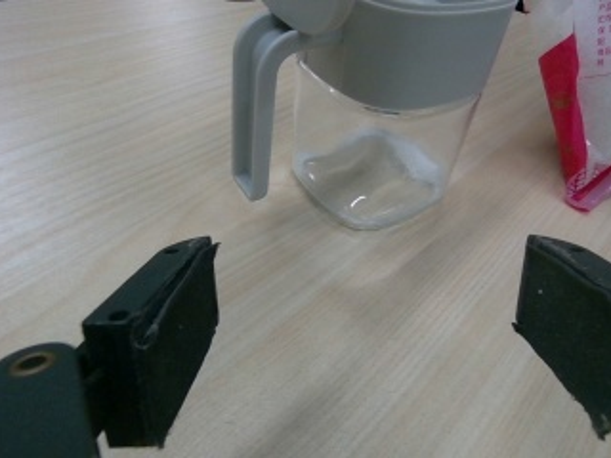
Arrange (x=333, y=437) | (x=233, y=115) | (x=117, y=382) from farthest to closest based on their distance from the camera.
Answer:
(x=233, y=115) > (x=333, y=437) > (x=117, y=382)

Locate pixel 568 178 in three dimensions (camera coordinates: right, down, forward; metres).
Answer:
(0.153, -0.029, 0.229)

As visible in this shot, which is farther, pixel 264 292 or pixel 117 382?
pixel 264 292

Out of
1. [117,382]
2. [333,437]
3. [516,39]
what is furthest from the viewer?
[516,39]

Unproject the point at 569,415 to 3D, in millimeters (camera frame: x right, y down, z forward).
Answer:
(95, 67, 141)

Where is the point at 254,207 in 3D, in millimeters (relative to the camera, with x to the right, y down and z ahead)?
(-25, -11, 210)

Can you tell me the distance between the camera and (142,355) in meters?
0.07

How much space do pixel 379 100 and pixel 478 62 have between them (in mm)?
41

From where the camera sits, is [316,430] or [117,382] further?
[316,430]

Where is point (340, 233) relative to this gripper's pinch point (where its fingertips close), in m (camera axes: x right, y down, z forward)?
(-0.001, -0.004, 0.088)

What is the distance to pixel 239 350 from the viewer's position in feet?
0.50

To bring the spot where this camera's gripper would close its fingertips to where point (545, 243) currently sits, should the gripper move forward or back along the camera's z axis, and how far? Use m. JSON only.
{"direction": "back", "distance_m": 0.025}

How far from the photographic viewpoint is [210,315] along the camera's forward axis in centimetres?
9.4

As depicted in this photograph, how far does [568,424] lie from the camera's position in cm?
13.8

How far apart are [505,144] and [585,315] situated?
0.22 meters

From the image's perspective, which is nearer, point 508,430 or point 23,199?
point 508,430

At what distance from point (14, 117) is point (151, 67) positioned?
0.10 meters

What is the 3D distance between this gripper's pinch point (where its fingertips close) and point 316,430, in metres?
0.07

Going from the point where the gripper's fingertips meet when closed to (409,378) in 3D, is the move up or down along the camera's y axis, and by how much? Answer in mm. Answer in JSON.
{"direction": "down", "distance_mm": 48}

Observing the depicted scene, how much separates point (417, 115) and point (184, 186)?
0.12 metres

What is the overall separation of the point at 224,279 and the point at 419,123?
0.10m

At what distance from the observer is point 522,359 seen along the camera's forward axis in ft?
0.51

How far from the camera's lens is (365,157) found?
0.17m

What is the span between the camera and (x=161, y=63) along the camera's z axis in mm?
312

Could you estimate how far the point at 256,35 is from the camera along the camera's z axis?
0.487 ft

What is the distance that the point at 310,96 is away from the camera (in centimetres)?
17.9

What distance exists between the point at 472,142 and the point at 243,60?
0.567 ft
